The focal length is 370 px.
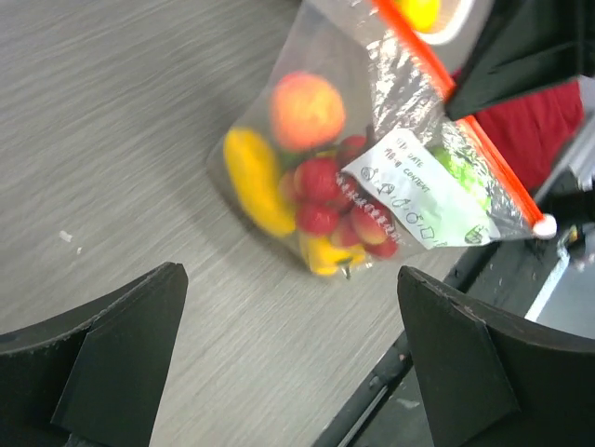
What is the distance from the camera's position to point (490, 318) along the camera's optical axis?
8.8 centimetres

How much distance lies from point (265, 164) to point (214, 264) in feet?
0.42

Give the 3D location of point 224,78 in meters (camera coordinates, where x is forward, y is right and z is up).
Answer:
(0.430, -0.087, 0.173)

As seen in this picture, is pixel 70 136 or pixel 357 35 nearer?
pixel 357 35

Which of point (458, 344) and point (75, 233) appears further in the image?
point (75, 233)

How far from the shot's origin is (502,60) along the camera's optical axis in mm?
231

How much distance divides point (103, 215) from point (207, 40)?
0.24 meters

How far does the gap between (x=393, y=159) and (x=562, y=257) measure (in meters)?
0.55

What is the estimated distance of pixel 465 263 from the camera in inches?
21.61

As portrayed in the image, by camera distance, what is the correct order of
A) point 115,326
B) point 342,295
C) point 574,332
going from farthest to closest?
point 574,332 → point 342,295 → point 115,326

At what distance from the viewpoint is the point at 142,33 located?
399 millimetres

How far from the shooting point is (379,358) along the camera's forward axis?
0.45m

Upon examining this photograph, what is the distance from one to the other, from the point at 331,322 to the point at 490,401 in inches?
14.27

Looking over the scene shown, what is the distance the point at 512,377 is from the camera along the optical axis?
71 millimetres

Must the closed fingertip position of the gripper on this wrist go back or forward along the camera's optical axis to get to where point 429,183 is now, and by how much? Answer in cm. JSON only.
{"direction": "forward", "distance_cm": 11.6}

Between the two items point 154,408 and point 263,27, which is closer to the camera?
point 154,408

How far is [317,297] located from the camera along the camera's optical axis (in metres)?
0.43

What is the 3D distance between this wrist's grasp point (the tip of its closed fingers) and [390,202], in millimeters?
153

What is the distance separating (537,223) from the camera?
0.27 m

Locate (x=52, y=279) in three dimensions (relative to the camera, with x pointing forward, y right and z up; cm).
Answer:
(32.9, -22.4, -4.9)

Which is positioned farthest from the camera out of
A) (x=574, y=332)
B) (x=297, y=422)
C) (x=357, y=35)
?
(x=574, y=332)

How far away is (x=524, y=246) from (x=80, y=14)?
683 millimetres

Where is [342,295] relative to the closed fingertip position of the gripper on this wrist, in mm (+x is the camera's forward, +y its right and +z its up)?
(296, 57, -67)

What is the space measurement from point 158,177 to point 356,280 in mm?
260

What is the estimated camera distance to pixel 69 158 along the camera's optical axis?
0.35 m

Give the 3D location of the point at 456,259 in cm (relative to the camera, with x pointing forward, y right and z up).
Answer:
(52.9, 22.9, -4.9)

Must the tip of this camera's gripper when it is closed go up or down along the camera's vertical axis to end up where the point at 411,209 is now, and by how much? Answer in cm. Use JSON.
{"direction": "up", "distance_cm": 3.0}
